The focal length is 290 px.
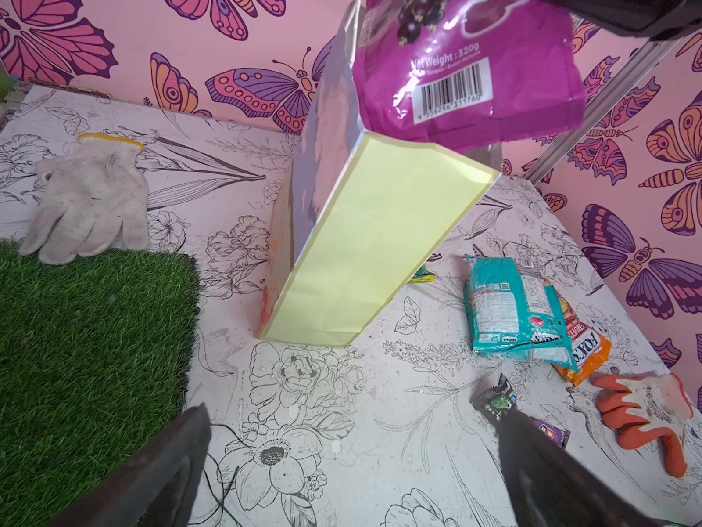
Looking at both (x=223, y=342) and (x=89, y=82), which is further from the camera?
(x=89, y=82)

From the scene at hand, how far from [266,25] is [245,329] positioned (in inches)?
18.14

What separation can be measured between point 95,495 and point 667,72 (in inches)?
41.35

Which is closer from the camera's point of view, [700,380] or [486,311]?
[486,311]

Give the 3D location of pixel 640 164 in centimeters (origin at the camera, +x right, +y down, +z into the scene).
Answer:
(67.7, -21.6, 68.6)

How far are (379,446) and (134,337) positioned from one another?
281 millimetres

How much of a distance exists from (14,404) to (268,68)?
21.29 inches

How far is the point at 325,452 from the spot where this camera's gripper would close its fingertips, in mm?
259

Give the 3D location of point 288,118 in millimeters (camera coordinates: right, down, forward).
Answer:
(-131, -282, 609)

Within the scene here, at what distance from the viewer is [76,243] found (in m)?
0.326

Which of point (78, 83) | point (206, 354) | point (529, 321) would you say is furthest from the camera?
point (78, 83)

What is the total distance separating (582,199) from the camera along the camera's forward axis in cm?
79.8

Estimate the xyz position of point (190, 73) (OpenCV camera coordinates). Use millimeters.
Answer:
(-279, -310, 508)

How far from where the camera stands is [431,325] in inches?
17.88

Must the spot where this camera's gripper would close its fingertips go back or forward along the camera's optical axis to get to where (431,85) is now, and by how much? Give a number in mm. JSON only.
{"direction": "forward", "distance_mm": 91}

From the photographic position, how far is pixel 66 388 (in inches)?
10.26

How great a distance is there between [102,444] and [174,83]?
52.3cm

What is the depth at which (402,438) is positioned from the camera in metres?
0.349

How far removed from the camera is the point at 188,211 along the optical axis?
16.43 inches

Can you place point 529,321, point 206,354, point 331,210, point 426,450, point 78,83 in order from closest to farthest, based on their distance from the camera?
point 331,210 < point 206,354 < point 426,450 < point 529,321 < point 78,83

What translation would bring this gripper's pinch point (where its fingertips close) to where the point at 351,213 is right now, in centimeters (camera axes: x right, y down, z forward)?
(0.1, -8.1, 10.5)

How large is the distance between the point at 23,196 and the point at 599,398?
85.8 cm

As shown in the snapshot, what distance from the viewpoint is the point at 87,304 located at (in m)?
0.301

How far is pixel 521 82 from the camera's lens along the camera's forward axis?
17.1 centimetres

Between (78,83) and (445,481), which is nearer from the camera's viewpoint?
(445,481)

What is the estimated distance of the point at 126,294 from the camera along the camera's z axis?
1.048ft

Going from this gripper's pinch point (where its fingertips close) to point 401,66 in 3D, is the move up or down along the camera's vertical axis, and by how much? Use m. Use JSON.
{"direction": "up", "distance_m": 0.167}
